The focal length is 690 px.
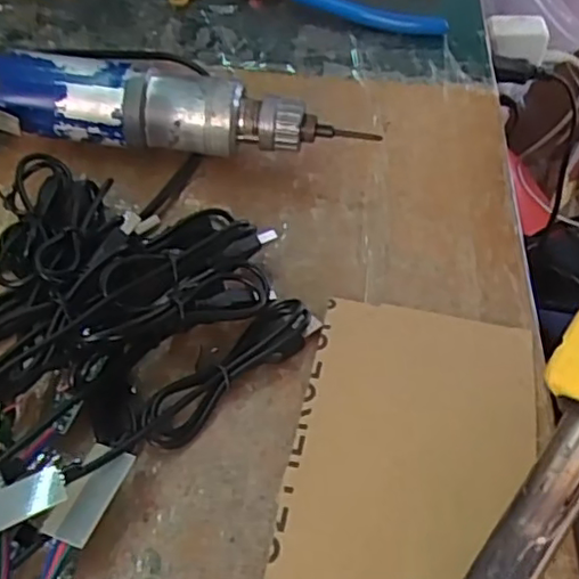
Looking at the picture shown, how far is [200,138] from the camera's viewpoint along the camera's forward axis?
33.3 cm

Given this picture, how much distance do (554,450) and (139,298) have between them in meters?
0.152

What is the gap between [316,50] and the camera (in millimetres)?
427

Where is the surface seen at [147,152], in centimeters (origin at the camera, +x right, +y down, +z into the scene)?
(-7.1, -6.8, 34.5)

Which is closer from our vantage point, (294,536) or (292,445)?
(294,536)

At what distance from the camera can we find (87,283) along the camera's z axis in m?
0.257

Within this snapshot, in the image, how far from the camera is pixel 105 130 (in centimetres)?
33.2

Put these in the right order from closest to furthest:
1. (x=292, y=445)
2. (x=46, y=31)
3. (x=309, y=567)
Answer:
(x=309, y=567) → (x=292, y=445) → (x=46, y=31)

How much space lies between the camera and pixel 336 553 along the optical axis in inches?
8.92

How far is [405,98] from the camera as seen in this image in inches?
15.56

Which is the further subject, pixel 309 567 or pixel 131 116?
pixel 131 116

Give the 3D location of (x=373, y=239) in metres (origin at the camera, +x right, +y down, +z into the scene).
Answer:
(0.039, -0.023, 0.326)

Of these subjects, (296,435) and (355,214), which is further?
(355,214)

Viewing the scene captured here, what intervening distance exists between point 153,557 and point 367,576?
70mm

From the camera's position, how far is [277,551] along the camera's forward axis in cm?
22.5

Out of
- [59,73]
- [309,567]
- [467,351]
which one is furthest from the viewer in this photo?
[59,73]

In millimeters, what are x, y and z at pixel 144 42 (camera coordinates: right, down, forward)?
(-89, -150, 425)

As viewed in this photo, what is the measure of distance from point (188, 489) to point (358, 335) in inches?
3.64

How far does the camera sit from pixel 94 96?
1.081 feet

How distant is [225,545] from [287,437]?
0.045 m

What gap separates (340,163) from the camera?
1.165ft

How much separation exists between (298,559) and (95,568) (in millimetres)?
66

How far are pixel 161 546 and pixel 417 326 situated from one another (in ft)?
0.437
